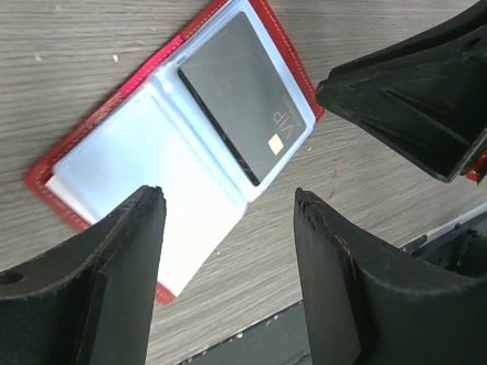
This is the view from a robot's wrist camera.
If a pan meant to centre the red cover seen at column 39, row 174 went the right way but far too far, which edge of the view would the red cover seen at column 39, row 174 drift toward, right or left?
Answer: Right.
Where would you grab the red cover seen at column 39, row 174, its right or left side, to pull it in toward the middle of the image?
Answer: Right.
